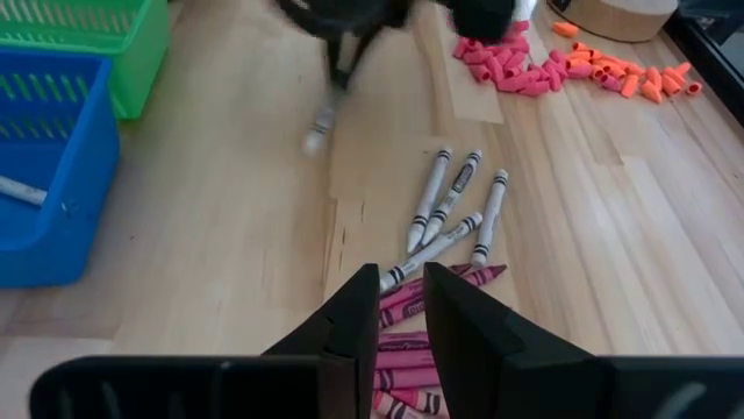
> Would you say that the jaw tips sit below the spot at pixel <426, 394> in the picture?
No.
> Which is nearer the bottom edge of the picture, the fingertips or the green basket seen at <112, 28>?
The fingertips.
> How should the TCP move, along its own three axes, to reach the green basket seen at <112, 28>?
Left 0.202 m / up 0.086 m / forward 0.210 m.
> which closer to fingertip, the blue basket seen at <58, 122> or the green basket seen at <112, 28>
The blue basket.
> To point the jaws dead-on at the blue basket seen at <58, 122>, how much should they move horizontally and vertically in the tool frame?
Left 0.185 m / up 0.030 m.
